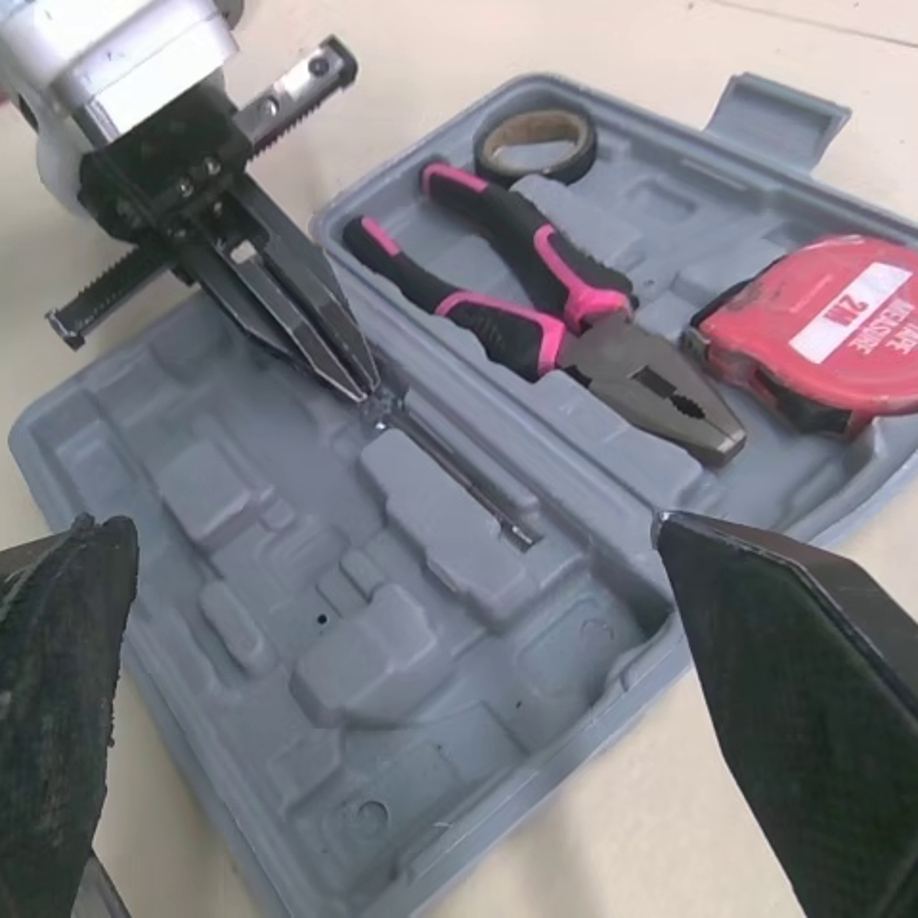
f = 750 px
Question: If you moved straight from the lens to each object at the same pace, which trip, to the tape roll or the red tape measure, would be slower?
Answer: the tape roll

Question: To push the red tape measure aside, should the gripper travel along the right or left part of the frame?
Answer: right

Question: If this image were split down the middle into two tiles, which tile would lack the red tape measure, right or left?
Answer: left

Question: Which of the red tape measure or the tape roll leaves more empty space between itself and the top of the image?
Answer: the red tape measure

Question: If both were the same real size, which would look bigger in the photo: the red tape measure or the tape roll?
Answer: the red tape measure

